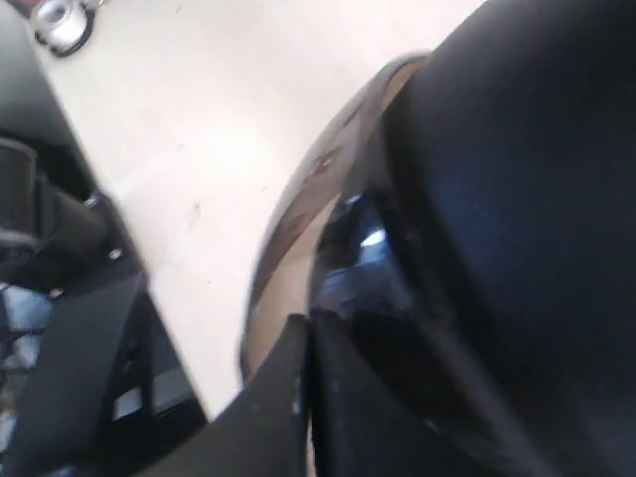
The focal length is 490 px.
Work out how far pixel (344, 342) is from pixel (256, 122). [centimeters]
~47.7 centimeters

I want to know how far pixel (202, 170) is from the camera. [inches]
~21.4 inches

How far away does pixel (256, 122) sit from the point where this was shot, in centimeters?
~55.2 centimeters

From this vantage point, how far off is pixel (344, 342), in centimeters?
~10.0 centimeters

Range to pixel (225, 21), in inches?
~23.8 inches

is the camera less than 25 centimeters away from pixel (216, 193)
No

